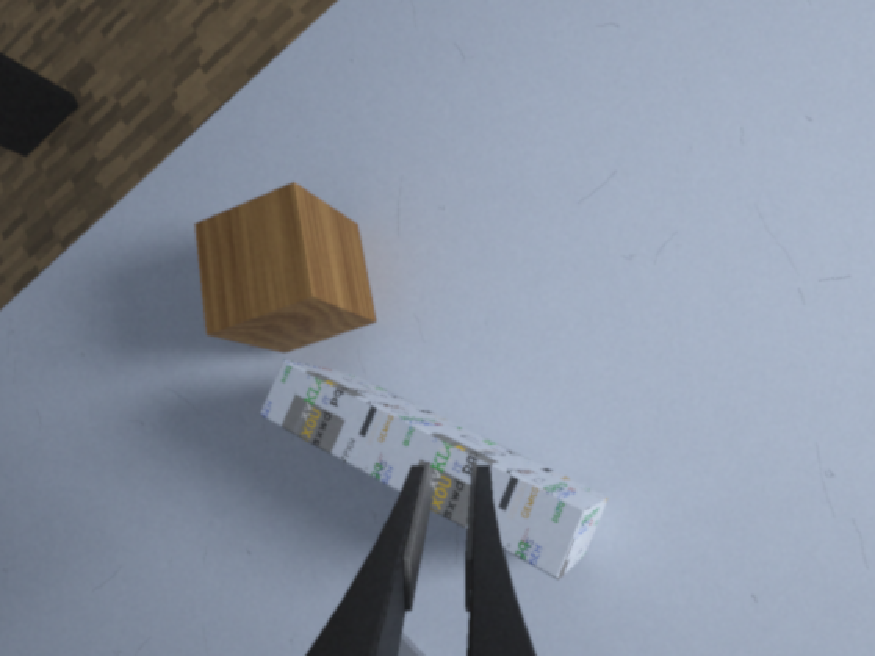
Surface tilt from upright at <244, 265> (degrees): 90°
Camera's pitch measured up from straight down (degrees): 26°
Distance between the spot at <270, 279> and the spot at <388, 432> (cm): 9 centimetres
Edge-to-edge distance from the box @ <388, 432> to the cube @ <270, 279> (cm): 2 centimetres
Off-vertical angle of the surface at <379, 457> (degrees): 90°
